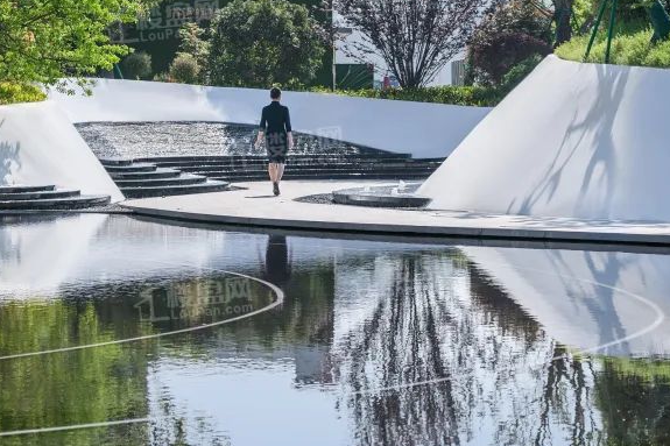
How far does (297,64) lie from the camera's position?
4781 centimetres

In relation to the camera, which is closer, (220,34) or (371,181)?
(371,181)

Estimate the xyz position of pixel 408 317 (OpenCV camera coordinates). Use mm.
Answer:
(605, 778, 12045)

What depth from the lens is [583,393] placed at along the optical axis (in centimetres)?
872

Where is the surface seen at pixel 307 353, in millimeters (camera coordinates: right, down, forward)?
(-200, 928, 10358)

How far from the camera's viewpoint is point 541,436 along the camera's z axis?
24.9ft

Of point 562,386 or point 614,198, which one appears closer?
point 562,386

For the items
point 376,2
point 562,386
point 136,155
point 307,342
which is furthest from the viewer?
point 376,2

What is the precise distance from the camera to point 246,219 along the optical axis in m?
21.9

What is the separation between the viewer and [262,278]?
591 inches

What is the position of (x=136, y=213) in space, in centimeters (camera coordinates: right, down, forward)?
(-350, -16, 2545)

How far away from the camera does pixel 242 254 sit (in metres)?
17.8

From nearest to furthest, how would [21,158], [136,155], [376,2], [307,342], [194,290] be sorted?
[307,342] → [194,290] → [21,158] → [136,155] → [376,2]

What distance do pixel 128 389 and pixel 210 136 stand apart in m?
30.9

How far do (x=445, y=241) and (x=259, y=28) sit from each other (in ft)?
96.0

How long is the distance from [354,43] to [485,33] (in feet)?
14.4

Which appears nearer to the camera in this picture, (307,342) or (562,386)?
(562,386)

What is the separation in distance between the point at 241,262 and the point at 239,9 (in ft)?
106

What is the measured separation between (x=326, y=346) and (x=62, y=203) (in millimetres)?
16502

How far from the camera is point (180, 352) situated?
10.4 m

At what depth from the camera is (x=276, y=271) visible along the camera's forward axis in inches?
618

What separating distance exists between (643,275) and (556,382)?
6189 mm

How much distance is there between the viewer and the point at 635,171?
68.5 feet
